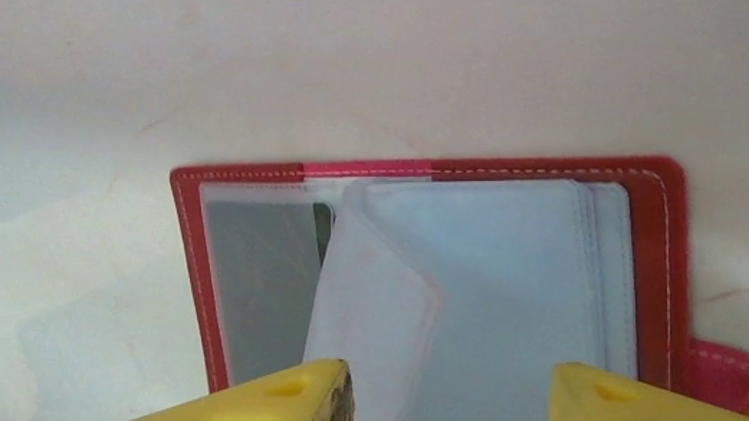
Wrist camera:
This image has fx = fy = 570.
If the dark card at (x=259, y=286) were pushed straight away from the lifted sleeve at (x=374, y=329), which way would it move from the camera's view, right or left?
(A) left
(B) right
(A) left
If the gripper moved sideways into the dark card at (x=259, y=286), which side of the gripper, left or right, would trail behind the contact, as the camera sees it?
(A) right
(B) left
(A) right
